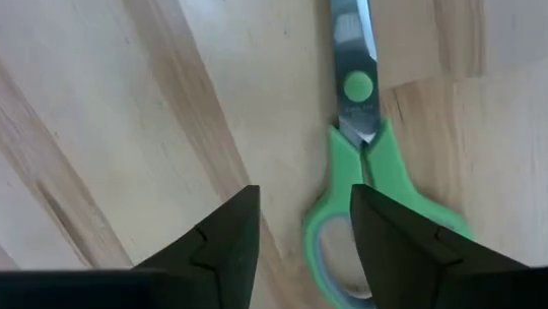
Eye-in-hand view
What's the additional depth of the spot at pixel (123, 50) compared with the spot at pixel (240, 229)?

approximately 48 mm

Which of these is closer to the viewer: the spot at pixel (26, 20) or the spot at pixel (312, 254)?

the spot at pixel (26, 20)

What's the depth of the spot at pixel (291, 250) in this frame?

approximately 164 mm

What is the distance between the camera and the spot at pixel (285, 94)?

approximately 129 mm

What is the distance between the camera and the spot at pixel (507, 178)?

approximately 143 mm

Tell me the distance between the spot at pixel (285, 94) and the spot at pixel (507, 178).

approximately 106 mm

